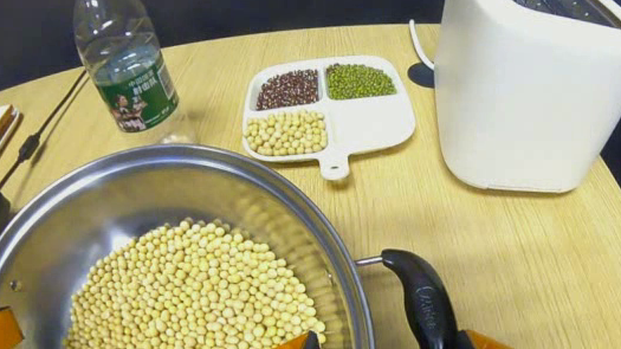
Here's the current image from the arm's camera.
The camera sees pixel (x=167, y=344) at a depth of 19.9 centimeters.
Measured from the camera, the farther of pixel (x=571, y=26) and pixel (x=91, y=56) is pixel (x=91, y=56).
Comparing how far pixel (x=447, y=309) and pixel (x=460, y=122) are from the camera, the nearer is pixel (x=447, y=309).
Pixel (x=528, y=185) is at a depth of 24.8 centimeters.
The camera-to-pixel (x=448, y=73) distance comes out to 28.5 centimeters.
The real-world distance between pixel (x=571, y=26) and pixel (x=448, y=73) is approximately 12.9 centimeters.
